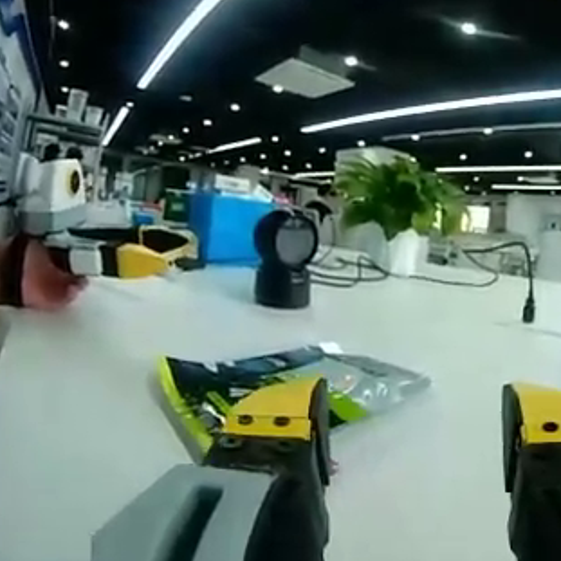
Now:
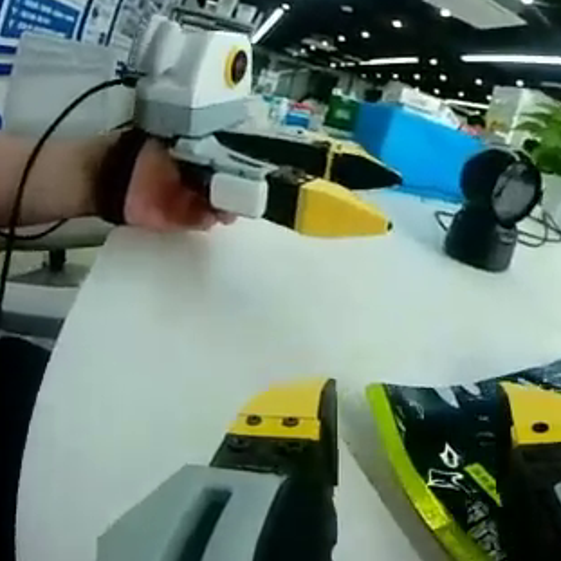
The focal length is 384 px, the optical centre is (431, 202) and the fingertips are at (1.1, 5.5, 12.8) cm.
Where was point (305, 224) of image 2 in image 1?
[124, 271]
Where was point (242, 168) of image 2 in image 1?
[85, 245]
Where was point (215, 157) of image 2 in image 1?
[69, 242]
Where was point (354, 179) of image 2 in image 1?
[159, 245]
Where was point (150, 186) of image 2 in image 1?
[36, 272]
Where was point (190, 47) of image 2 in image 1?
[45, 173]
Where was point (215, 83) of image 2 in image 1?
[63, 195]
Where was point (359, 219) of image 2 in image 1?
[154, 263]
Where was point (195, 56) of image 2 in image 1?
[49, 178]
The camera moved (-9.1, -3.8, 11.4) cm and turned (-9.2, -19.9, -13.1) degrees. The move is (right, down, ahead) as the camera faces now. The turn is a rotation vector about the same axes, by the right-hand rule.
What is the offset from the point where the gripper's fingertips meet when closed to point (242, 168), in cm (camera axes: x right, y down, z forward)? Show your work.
Same point in image 1: (85, 245)
Lens distortion: too large to triangulate
Estimated depth: about 18.0 cm
Right of the camera: about -9.7 cm
Down from the camera: about -1.8 cm
Offset = (right, down, depth) - fingertips = (-9.7, -1.8, 18.0) - (1.1, 5.5, 12.8) = (-10.8, -7.3, 5.2) cm
Between the fingers? no
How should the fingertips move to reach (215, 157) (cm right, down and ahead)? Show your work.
Same point in image 1: (69, 242)
Lens distortion: too large to triangulate
Estimated depth: about 18.2 cm
Right of the camera: about -11.6 cm
Down from the camera: about -2.4 cm
Offset = (right, down, depth) - fingertips = (-11.6, -2.4, 18.2) - (1.1, 5.5, 12.8) = (-12.7, -7.9, 5.4) cm
Between the fingers? no
